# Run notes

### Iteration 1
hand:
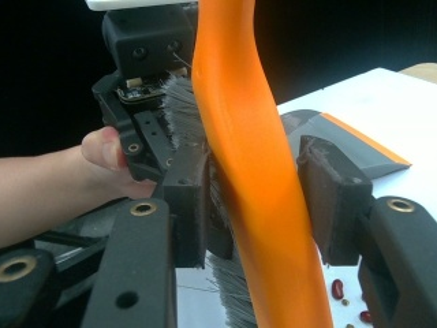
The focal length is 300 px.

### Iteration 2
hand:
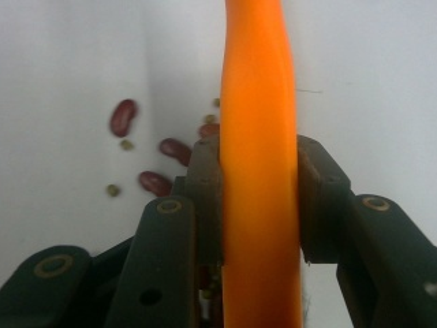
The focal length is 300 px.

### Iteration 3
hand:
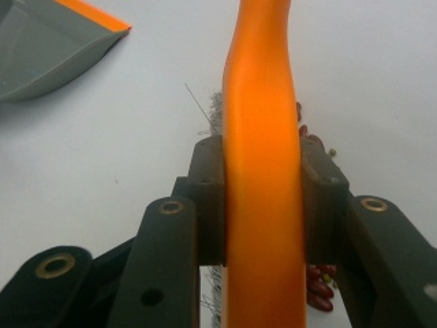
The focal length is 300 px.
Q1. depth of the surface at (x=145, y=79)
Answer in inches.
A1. 10.3

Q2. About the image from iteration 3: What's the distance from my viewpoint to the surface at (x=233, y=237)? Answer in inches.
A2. 3.2

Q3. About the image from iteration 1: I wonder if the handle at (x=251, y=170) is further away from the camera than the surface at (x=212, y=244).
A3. No

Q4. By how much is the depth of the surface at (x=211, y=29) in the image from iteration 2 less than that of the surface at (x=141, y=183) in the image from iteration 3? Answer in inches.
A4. 3.0

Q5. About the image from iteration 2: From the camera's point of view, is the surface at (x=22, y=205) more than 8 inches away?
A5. No

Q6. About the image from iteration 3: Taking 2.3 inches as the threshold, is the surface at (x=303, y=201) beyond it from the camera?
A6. Yes

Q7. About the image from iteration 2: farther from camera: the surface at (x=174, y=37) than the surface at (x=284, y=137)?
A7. Yes

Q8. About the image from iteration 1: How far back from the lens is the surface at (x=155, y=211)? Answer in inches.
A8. 2.7

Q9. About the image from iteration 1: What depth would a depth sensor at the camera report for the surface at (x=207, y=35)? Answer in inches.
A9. 3.5

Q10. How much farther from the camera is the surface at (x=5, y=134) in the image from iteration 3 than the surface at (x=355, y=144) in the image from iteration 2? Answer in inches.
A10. 4.5

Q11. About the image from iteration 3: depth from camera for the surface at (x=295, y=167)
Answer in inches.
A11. 3.3

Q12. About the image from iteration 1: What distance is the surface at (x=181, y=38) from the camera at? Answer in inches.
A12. 6.7

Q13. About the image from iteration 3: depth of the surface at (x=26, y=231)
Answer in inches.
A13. 9.5

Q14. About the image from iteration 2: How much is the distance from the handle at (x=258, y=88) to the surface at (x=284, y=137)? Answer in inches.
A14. 0.6

